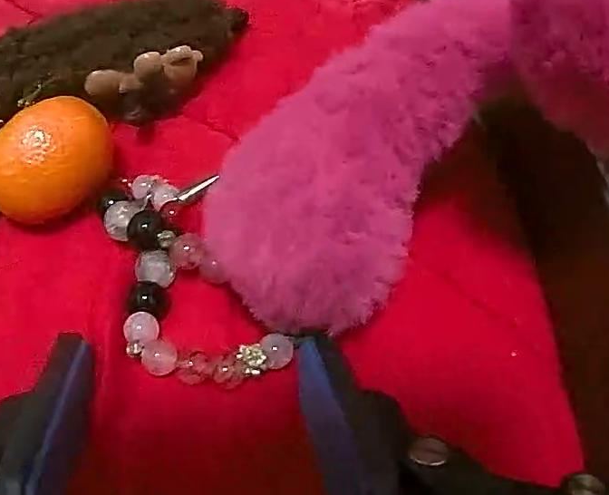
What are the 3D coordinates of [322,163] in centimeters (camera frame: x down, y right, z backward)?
(-1.6, 0.4, -10.7)

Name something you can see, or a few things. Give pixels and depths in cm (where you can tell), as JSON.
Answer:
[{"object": "magenta plush toy", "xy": [591, 34], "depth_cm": 7.6}, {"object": "pink-and-black bead bracelet", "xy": [162, 278]}]

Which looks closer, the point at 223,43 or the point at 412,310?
the point at 412,310

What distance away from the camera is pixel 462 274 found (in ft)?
0.451

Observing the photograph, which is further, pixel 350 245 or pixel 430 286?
pixel 430 286

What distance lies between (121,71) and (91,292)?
0.075m

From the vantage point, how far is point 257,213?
0.108 metres

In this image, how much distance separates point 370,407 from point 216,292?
53 mm

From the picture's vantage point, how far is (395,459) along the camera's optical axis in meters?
0.085

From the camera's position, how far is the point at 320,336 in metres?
0.114

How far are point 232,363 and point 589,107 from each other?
8.9 centimetres

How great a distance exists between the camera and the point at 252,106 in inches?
7.07

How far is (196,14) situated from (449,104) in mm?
107

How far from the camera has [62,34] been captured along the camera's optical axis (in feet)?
0.522

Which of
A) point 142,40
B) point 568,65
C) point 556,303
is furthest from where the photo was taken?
point 142,40

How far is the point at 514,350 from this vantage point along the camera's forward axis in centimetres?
12.6

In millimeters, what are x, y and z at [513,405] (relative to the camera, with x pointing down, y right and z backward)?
(36, 49, -118)

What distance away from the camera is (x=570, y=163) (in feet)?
0.378
